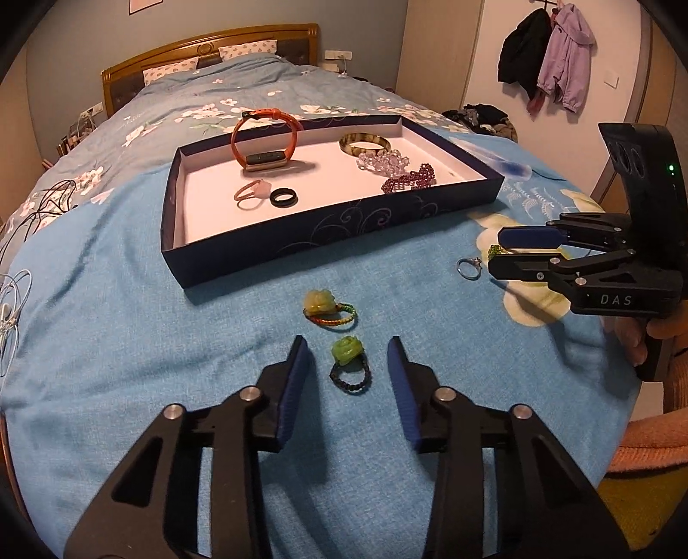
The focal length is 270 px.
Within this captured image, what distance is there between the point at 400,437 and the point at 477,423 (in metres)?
0.054

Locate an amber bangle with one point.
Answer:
(366, 144)

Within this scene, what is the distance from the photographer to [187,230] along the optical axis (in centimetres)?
17.8

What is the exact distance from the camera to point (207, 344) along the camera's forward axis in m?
0.122

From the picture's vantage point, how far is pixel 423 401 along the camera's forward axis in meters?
0.074

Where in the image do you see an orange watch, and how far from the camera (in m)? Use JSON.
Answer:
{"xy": [265, 142], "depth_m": 0.267}

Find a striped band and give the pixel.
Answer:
(329, 308)

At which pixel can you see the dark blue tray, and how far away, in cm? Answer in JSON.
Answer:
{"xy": [344, 224], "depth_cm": 17.1}

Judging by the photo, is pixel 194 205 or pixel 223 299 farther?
pixel 194 205

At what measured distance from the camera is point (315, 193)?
0.714 ft

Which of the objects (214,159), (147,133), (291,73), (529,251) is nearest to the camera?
(529,251)

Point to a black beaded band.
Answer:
(349,366)

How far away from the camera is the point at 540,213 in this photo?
249 millimetres

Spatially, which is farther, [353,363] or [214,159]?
[214,159]

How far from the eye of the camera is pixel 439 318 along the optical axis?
147mm

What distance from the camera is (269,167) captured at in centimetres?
24.1

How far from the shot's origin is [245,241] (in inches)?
5.64

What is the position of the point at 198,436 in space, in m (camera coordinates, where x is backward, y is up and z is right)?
(-0.060, -0.048, -0.045)

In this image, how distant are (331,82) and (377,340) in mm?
1370

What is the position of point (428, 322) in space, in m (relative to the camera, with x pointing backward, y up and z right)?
(-0.145, -0.025, 0.046)

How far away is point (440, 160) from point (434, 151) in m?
0.016

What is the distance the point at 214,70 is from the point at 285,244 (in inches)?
75.41
